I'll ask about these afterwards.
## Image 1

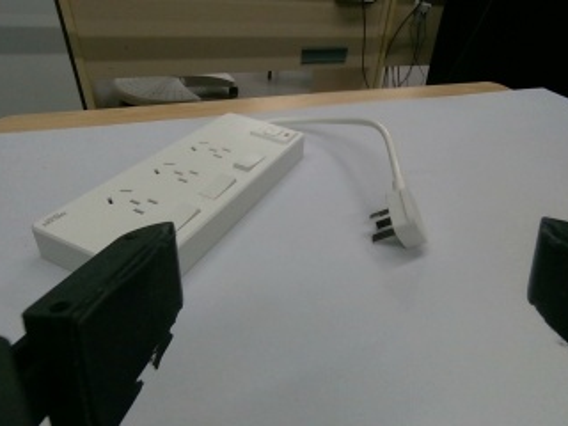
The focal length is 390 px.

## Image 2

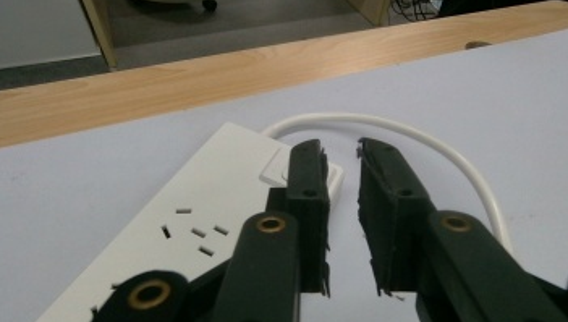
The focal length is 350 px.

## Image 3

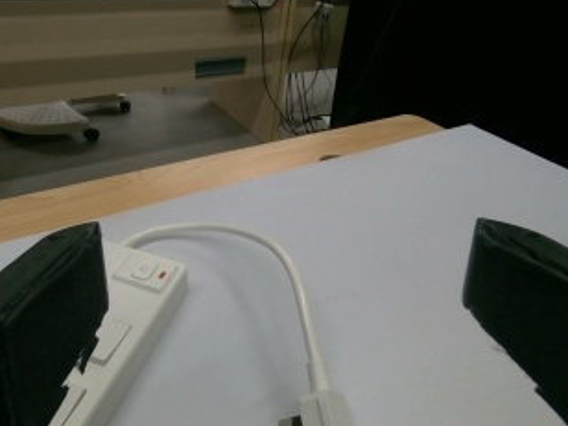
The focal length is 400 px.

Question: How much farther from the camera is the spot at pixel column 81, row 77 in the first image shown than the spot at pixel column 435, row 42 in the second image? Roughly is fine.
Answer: 916 mm

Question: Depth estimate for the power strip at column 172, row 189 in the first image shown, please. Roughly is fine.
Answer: approx. 280 mm

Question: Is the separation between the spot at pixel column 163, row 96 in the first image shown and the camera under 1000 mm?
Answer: no

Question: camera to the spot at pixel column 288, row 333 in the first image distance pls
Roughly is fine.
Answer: approx. 217 mm

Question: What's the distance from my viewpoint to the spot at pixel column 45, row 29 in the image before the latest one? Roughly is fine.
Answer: approx. 1144 mm

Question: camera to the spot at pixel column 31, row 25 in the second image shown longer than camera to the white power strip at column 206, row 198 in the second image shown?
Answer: yes

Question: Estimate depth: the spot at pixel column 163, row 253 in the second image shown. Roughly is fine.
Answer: approx. 173 mm

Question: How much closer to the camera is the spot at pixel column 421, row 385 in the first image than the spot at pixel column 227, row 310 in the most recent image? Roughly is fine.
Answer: 94 mm

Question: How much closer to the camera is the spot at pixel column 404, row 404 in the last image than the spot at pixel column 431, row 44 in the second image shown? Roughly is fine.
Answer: 150 mm

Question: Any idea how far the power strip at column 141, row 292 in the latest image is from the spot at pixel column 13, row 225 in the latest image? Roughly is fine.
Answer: approx. 189 mm

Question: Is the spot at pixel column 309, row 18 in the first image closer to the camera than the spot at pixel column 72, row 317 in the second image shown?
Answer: no

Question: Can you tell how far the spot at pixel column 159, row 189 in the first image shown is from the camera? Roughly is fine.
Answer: approx. 279 mm

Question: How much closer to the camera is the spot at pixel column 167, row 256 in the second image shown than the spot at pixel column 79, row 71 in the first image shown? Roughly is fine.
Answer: 1138 mm

